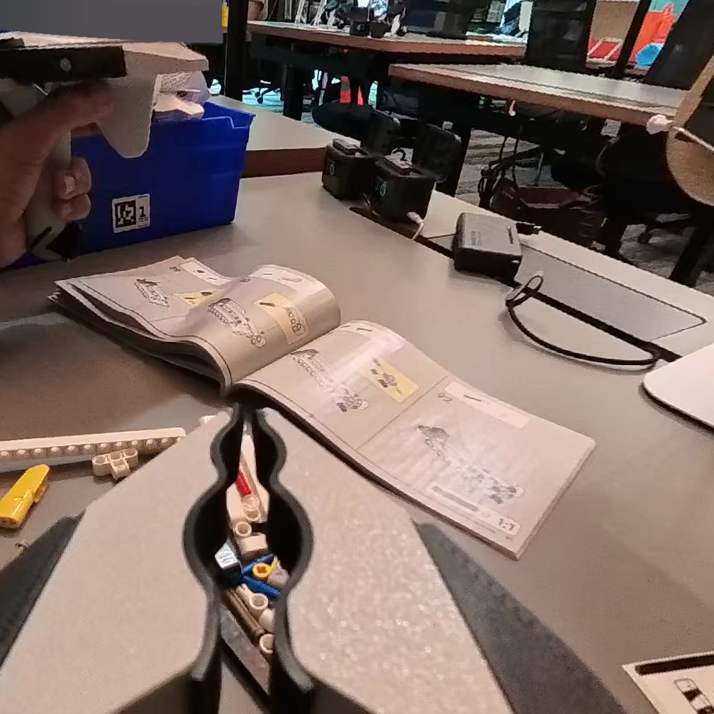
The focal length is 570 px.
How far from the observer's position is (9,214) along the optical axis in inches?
12.98

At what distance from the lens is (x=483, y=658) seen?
0.231 feet

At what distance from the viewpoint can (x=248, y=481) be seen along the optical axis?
0.869ft

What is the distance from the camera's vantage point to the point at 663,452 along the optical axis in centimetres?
37.6

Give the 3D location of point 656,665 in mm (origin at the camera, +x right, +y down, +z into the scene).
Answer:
(115, 125, 235)

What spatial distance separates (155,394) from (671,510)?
293 mm

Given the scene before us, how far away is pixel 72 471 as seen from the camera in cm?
26.3

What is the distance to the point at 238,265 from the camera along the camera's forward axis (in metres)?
0.54

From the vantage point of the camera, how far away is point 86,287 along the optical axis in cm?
41.3

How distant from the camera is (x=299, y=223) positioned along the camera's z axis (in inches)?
26.20

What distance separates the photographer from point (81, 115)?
33.5cm

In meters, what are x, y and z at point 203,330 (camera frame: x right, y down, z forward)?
(-0.103, -0.015, 0.365)

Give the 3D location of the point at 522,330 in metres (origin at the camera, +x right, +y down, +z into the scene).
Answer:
(0.119, -0.014, 0.489)
